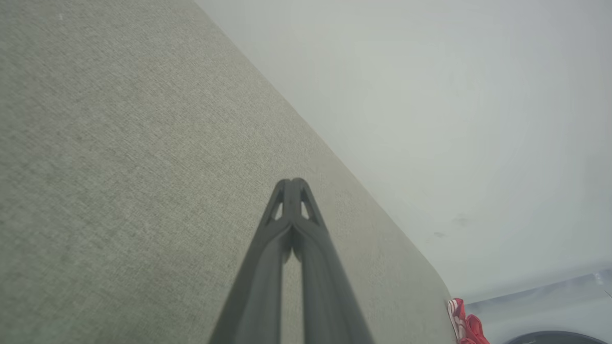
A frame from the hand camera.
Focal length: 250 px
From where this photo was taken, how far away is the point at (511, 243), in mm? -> 855
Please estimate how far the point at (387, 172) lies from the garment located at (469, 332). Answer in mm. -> 419
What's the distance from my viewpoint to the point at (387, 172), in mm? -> 745
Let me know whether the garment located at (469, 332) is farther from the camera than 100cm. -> No.
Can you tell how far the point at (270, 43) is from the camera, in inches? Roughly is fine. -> 23
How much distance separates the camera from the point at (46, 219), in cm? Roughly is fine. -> 12
